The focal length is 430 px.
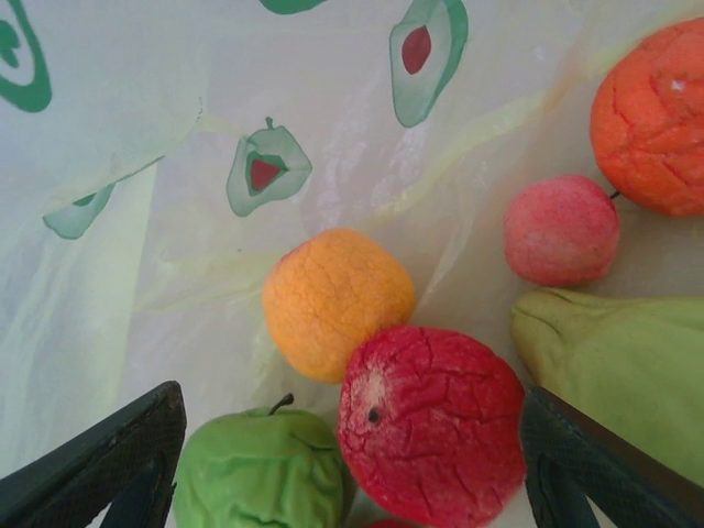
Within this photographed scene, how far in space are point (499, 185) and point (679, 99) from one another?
9.2cm

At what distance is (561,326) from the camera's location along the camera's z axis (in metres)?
0.14

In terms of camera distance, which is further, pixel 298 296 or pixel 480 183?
pixel 480 183

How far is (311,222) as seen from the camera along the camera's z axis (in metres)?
0.22

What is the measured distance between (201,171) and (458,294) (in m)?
0.18

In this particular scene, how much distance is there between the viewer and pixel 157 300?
28.4cm

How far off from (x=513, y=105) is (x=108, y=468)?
21.3 centimetres

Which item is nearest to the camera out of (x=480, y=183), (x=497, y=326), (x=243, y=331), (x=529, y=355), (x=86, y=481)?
(x=86, y=481)

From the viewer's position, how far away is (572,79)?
202 millimetres

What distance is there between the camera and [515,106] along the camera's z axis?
20.9cm

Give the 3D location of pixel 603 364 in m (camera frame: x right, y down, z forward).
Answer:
(0.063, 0.026, 0.107)

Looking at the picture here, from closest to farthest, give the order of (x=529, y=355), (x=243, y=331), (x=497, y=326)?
(x=529, y=355)
(x=497, y=326)
(x=243, y=331)

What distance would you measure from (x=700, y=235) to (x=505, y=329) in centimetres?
7.8

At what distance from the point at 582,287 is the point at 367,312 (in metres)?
0.08

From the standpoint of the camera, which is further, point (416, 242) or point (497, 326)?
point (416, 242)

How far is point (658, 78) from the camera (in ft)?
0.42

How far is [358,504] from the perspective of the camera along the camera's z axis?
185 millimetres

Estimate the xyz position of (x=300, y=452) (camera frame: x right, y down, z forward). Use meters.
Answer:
(-0.019, 0.073, 0.165)

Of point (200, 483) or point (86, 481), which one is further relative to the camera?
point (200, 483)

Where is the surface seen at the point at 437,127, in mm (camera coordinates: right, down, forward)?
(43, -66, 213)

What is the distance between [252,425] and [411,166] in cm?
13.7

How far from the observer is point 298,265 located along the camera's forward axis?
6.81 inches

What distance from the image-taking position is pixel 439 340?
13.9cm
